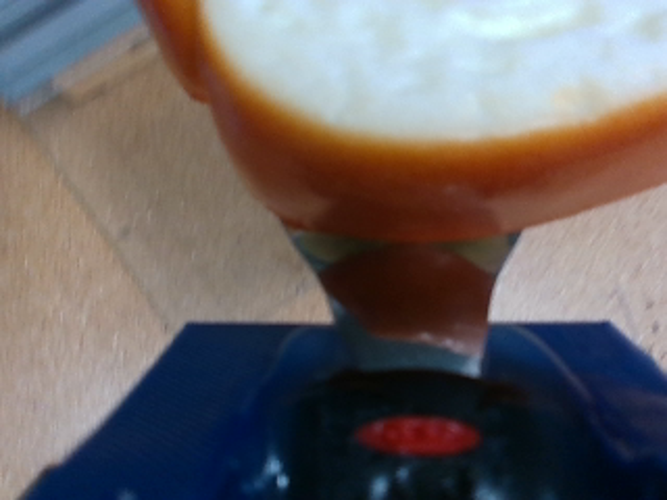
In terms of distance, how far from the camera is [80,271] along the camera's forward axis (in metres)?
0.35

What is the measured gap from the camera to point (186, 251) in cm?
34.8

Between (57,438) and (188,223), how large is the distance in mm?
130

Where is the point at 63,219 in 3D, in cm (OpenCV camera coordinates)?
(-15.4, -1.6, 35.2)

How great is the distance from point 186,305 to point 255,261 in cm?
4.3

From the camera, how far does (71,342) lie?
34.1cm

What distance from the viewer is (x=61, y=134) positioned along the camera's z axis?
0.36 metres

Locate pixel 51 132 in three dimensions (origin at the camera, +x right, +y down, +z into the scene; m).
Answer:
(-0.165, -0.065, 0.360)

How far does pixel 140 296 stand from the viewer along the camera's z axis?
1.130 feet

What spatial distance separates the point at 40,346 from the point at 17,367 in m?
0.02

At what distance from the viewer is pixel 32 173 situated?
356 millimetres

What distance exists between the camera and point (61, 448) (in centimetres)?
33.2

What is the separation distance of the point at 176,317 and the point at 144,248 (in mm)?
42

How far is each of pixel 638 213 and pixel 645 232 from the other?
0.035 ft

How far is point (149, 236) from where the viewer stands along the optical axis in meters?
0.35

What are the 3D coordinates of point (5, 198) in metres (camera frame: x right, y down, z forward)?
(-0.187, -0.027, 0.354)

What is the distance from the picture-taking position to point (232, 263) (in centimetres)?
34.7

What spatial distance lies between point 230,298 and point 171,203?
63 mm
